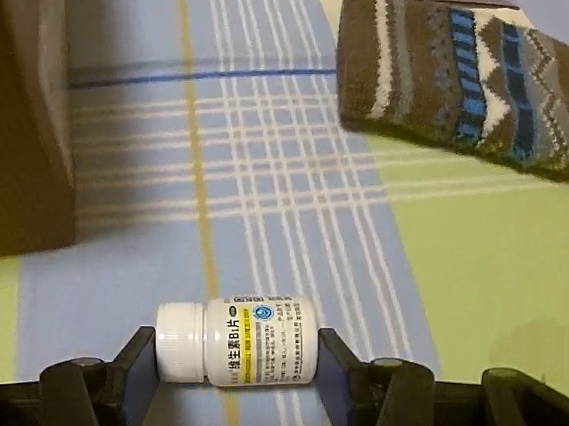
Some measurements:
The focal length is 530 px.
Q: If the camera image is displayed rotated a half-turn, which side, left or right, would the knit sock at [442, 74] be on relative to the white bottle at [242, 341]?
A: left
Q: Is the knit sock at [442, 74]'s center x pixel coordinate less than the white bottle at [242, 341]'s?
A: no
Q: Sorting the white bottle at [242, 341] and the knit sock at [442, 74] by pixel row counted from the top, largest first, which ends up first in the list: the white bottle at [242, 341] or the knit sock at [442, 74]?
A: the white bottle
